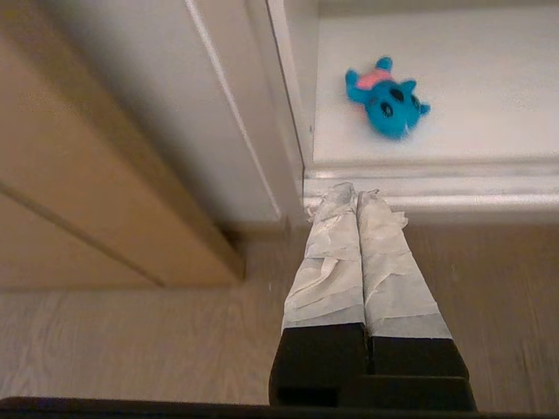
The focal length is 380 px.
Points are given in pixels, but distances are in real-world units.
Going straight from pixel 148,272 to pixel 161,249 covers 12.1 centimeters.
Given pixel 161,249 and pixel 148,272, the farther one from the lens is pixel 148,272.
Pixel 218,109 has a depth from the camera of 45.1 centimeters.
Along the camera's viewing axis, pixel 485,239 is 67.0 centimeters out.
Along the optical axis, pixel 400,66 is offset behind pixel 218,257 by 20.3 centimeters.
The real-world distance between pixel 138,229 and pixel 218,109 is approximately 18.2 centimeters.
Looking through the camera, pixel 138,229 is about 49.3 centimeters away.
